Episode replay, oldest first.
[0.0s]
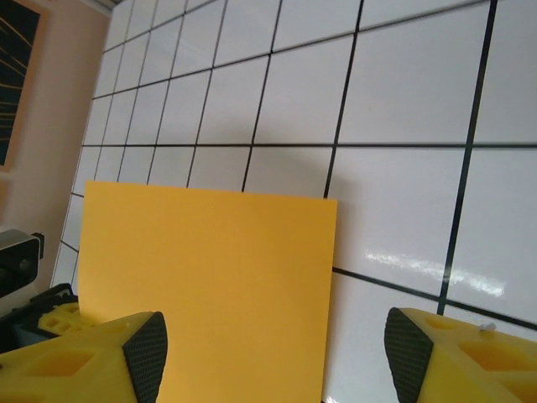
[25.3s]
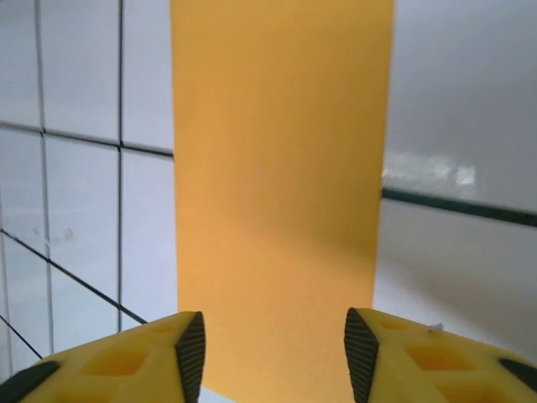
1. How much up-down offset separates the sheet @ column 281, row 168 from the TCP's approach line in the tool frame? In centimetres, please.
Up: 2.8 centimeters.
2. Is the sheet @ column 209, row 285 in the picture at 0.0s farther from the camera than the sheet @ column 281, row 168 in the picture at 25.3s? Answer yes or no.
Yes.
